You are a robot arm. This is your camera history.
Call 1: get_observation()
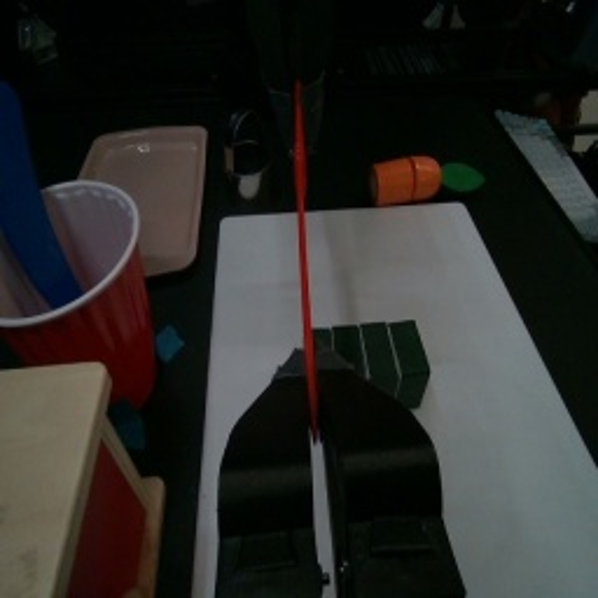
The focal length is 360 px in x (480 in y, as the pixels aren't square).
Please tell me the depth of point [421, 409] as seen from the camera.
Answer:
255 mm
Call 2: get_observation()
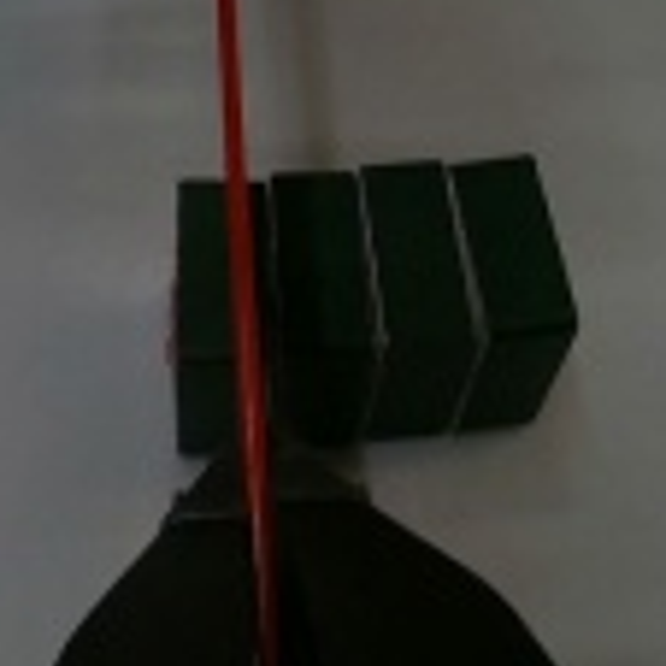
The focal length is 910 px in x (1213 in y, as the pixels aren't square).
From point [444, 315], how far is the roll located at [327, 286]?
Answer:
23 mm
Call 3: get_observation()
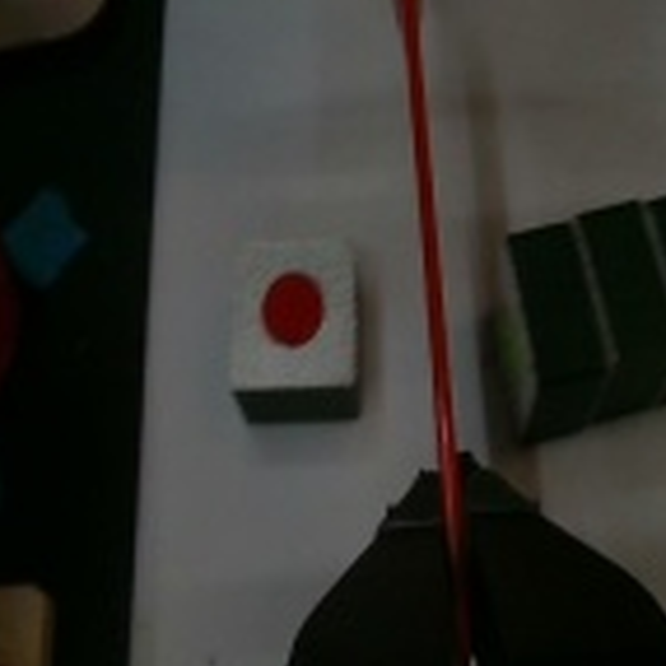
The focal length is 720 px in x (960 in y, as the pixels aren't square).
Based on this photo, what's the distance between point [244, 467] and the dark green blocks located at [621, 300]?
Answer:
105 mm
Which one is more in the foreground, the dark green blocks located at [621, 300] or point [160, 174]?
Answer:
The dark green blocks located at [621, 300]
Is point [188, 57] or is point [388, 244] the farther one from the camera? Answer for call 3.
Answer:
Point [188, 57]
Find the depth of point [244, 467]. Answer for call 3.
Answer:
201 mm
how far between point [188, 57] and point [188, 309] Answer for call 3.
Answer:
73 mm
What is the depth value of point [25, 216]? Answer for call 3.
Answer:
242 mm
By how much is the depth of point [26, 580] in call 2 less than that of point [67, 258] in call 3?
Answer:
48 mm
